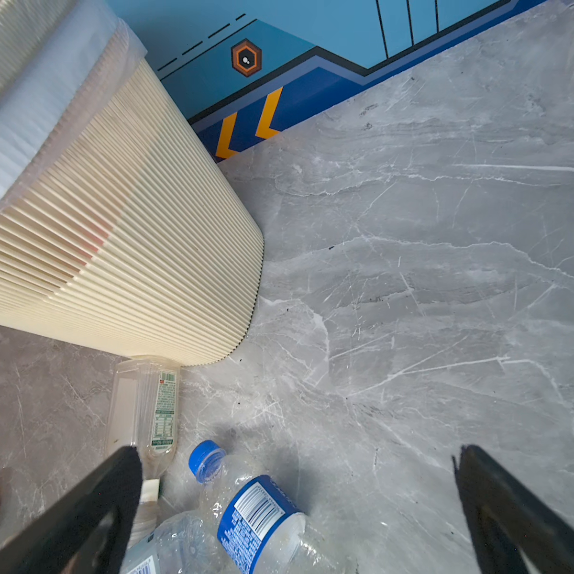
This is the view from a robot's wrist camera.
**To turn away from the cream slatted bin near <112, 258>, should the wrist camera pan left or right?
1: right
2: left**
1: right

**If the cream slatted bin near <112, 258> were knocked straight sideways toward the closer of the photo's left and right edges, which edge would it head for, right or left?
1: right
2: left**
2: left

